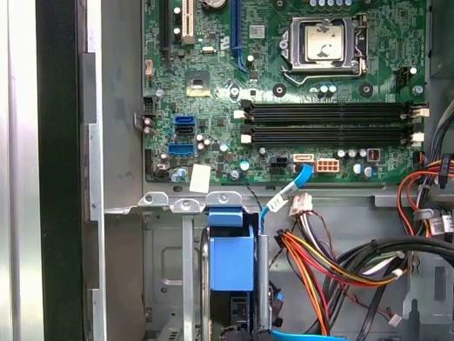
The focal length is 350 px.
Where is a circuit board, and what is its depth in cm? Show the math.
Pixel: (217, 63)
Edge pixels: (143, 91), (424, 91)
Span in pixels = 424 − 143 = 281 px
True span ≈ 24.9 cm
Distance = focal length × true span / span in pixels = 350 × 24.9 / 281 = 31.0 cm
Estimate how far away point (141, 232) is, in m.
0.323
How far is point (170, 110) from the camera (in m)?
0.311
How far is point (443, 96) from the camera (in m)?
0.308
